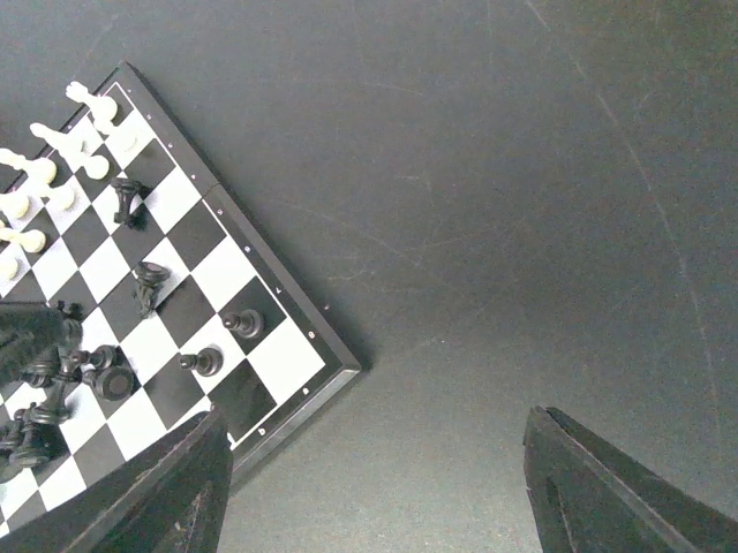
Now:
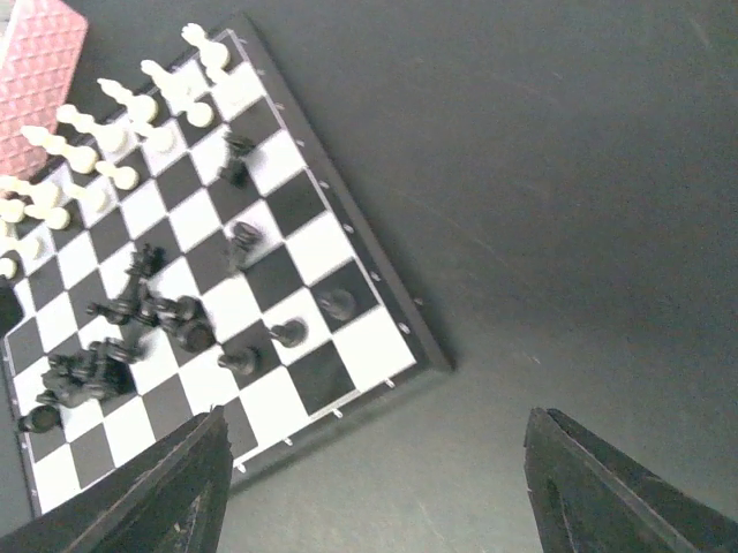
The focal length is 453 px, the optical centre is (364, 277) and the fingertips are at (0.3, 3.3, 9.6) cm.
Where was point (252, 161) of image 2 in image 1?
[149, 202]
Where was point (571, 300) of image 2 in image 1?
[467, 279]
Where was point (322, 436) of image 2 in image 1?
[251, 458]
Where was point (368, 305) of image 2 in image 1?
[276, 320]
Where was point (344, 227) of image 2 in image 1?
[244, 249]
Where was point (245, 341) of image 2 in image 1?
[165, 378]
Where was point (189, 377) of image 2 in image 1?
[118, 425]
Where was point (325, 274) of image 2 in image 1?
[233, 298]
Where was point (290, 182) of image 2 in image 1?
[188, 216]
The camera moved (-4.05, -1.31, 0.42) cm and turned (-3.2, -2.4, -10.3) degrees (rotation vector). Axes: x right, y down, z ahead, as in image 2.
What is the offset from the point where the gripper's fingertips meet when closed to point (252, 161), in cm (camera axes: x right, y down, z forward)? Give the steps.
Match in image 1: (149, 202)
Lens distortion: small
With the camera's turn undone = (149, 202) rotated by (3.2, 2.4, 10.3) degrees = (188, 142)
Disparity in x = 188 − 252 = -64 px
Pixels from centre = 188 − 364 = -176 px
Depth = (focal length × move right − pixels from centre × move ahead) / disparity = (453 × (-4.05) − (-176) × 0.42) / (-64) = (-1834.65 − (-73.92)) / (-64) = -1760.73 / (-64) = 27.5 cm
Right of the camera = (x − centre x) × depth / focal length = (252 − 364) × 27.5 / 453 = -6.8 cm
Down from the camera = (y − centre y) × depth / focal length = (161 − 277) × 27.5 / 453 = -7.0 cm
Offset = (right, down, depth) − fingertips = (-6.8, -7.0, 27.5) − (0.3, 3.3, 9.6) = (-7.1, -10.3, 17.9) cm
Between the fingers? no
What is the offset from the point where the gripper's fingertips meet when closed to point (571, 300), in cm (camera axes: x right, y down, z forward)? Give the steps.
Match in image 1: (467, 279)
Lens distortion: small
With the camera's turn undone = (467, 279) rotated by (3.2, 2.4, 10.3) degrees = (487, 274)
Disparity in x = 487 − 571 = -84 px
Pixels from centre = 487 − 364 = 123 px
Depth = (focal length × move right − pixels from centre × move ahead) / disparity = (453 × (-4.05) − 123 × 0.42) / (-84) = (-1834.65 − 51.66) / (-84) = -1886.31 / (-84) = 22.5 cm
Right of the camera = (x − centre x) × depth / focal length = (571 − 364) × 22.5 / 453 = 10.3 cm
Down from the camera = (y − centre y) × depth / focal length = (300 − 277) × 22.5 / 453 = 1.1 cm
Offset = (right, down, depth) − fingertips = (10.3, 1.1, 22.5) − (0.3, 3.3, 9.6) = (10.0, -2.2, 12.9) cm
Between the fingers? no
